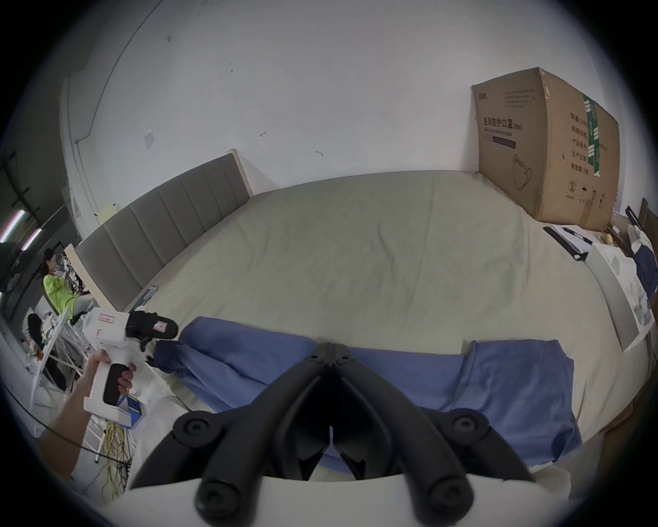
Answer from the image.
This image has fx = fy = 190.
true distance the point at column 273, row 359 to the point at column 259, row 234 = 507 millimetres
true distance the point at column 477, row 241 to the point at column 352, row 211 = 389 millimetres
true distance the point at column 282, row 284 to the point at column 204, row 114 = 1536 millimetres
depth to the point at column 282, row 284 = 407 millimetres
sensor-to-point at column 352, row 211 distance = 624 millimetres
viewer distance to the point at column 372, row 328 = 278 millimetres
